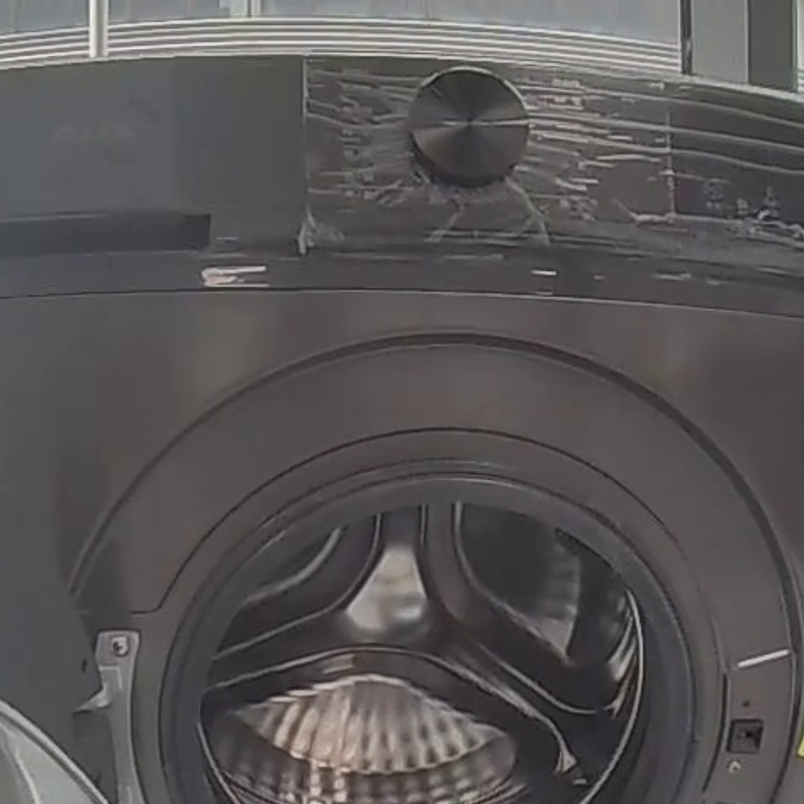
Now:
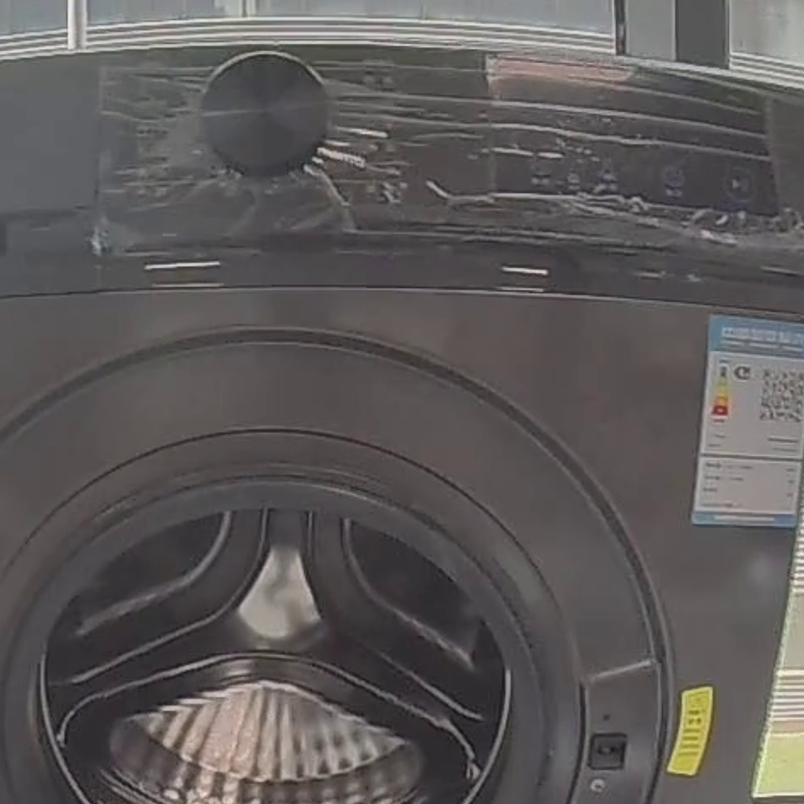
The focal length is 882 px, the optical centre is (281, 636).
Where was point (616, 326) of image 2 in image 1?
[772, 341]
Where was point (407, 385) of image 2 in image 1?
[586, 390]
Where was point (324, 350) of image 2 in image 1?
[512, 354]
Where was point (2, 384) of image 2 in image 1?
[196, 376]
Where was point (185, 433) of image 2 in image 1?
[376, 429]
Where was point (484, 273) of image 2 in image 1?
[660, 288]
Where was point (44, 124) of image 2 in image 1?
[247, 122]
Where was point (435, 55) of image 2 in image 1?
[616, 80]
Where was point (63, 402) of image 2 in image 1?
[257, 396]
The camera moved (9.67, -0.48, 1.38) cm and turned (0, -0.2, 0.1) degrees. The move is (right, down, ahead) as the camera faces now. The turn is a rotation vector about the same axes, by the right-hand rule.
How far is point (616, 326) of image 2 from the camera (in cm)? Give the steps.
Match in image 1: (772, 341)
Lens distortion: too large to triangulate
Depth ≈ 40.1 cm
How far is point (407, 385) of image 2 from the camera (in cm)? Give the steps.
Match in image 1: (586, 390)
Lens distortion: too large to triangulate
Depth ≈ 41.5 cm
